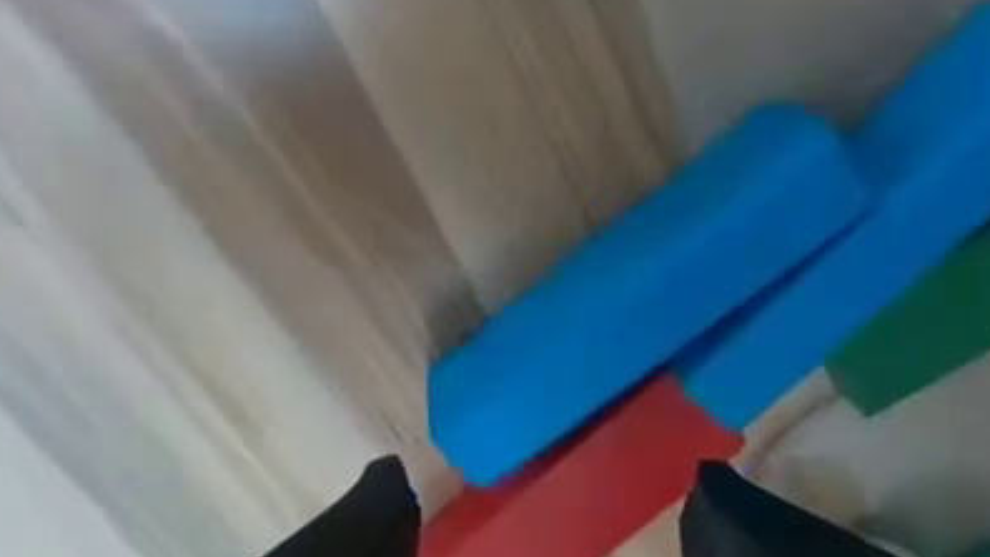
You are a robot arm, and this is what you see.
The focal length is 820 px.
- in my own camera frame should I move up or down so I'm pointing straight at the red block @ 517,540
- Down, in its own frame.
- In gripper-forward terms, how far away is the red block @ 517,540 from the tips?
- 3.7 cm forward.
